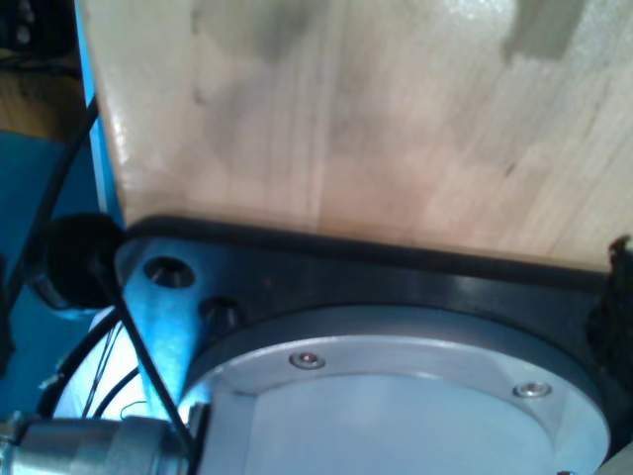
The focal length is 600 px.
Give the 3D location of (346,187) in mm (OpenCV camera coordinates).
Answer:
(7, -11, 125)

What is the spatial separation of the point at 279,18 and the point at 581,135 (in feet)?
0.191

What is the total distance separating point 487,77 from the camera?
0.342ft

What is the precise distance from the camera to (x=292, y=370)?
145 millimetres

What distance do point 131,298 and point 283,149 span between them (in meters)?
0.060

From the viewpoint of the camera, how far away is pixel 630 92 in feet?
0.340

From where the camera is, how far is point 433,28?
0.099 meters

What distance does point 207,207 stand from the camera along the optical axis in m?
0.133

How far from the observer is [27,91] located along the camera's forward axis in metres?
1.348

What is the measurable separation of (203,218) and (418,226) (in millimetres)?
48

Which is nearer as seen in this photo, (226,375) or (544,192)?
(544,192)

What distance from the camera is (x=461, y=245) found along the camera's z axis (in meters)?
0.135

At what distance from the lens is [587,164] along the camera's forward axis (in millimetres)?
116

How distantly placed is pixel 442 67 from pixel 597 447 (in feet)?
0.388

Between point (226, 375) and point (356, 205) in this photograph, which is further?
point (226, 375)

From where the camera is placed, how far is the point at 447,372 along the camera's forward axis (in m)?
0.141

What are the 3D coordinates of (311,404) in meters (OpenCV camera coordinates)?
(-0.001, 0.037, 0.139)

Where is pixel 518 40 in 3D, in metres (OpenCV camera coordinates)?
(0.033, -0.033, 0.099)

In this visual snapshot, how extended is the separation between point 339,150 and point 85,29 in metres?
0.050

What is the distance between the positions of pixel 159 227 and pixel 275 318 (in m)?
0.034
